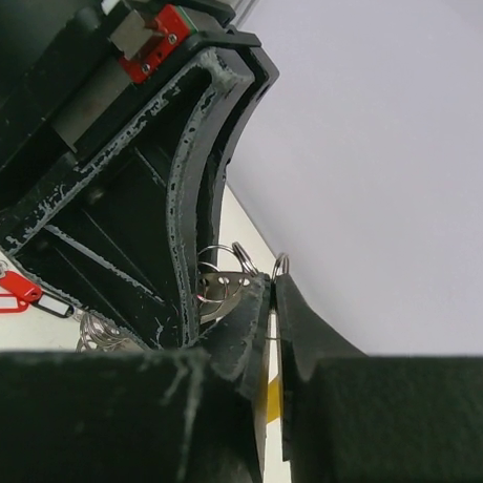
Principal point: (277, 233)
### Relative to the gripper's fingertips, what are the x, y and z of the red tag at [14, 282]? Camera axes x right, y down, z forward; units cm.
[-28.3, 3.5, 28.8]

